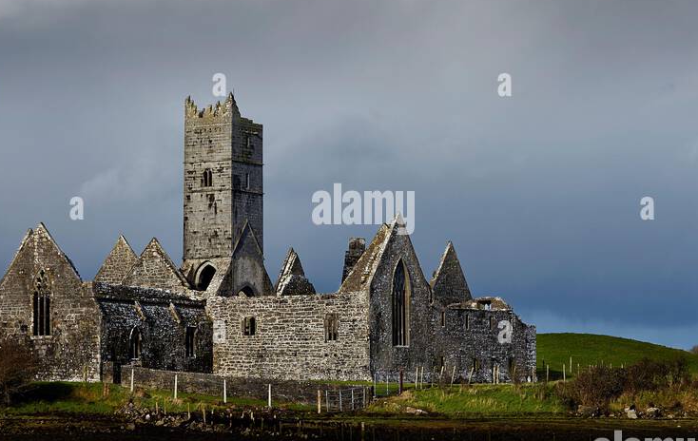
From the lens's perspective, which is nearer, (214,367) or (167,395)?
(167,395)

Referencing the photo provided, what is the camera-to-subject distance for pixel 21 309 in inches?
2843

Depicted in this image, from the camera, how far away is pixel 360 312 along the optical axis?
70.8 metres

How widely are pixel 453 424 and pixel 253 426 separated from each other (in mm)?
8324

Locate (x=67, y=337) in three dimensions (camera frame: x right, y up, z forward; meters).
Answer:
(-14.80, -6.19, 69.72)

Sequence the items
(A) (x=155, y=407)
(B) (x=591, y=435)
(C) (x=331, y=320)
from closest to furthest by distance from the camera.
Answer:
1. (B) (x=591, y=435)
2. (A) (x=155, y=407)
3. (C) (x=331, y=320)

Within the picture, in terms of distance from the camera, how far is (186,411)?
5944 cm

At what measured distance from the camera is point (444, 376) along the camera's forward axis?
3028 inches

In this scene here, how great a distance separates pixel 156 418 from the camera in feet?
189

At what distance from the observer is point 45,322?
71188 mm

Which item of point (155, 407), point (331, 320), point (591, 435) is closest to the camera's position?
point (591, 435)

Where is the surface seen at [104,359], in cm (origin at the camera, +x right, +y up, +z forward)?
(-1274, -725, 6879)

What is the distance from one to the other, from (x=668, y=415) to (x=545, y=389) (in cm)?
636

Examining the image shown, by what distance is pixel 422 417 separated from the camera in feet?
195

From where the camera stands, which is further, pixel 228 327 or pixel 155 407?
pixel 228 327

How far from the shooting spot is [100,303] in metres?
69.6

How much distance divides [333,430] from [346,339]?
1939 centimetres

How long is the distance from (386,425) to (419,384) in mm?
13271

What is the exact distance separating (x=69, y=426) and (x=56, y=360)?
17.2m

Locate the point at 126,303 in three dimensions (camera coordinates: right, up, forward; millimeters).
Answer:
(-12114, -4543, 72230)

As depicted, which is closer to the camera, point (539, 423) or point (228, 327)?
point (539, 423)

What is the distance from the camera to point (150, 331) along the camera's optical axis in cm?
7255

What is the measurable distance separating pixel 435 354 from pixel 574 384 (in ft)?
50.2
